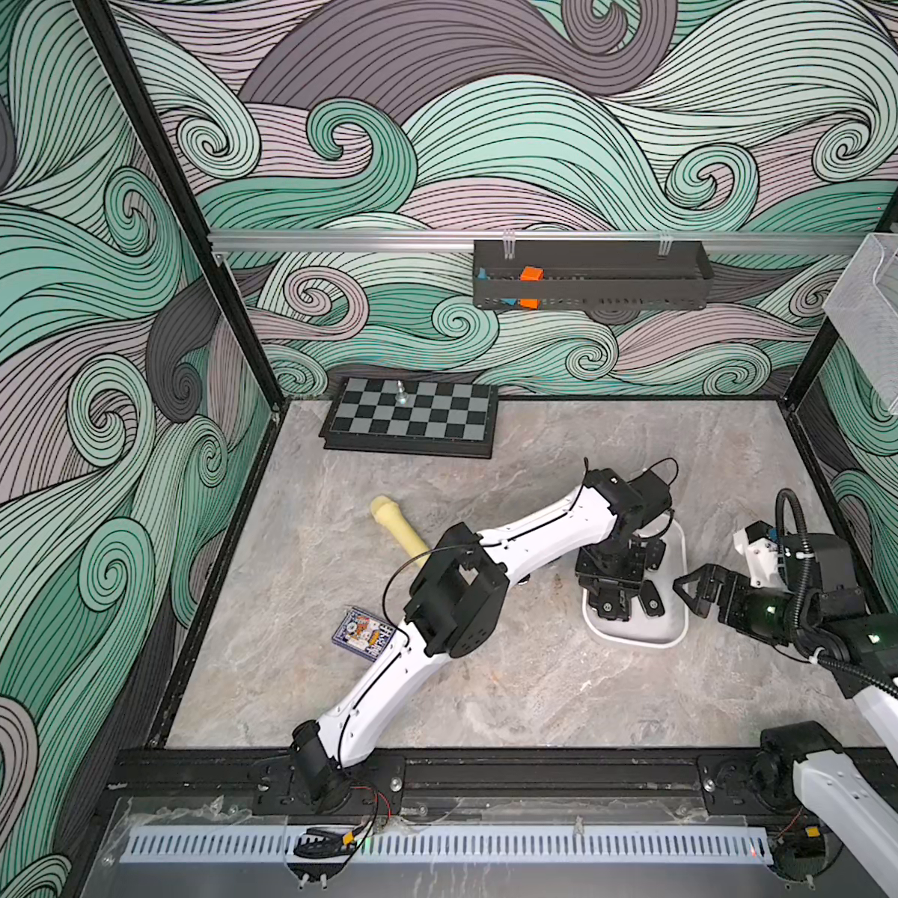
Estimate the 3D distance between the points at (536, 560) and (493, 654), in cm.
33.5
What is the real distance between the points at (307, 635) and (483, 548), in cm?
47.6
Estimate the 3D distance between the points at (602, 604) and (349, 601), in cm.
42.5
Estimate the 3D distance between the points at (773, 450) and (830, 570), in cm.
64.4
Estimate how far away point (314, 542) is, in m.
1.00
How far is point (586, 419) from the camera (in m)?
1.21
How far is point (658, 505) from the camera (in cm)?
77.8
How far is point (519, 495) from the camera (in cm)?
106.3
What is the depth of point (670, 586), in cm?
94.0
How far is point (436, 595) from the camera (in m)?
0.60
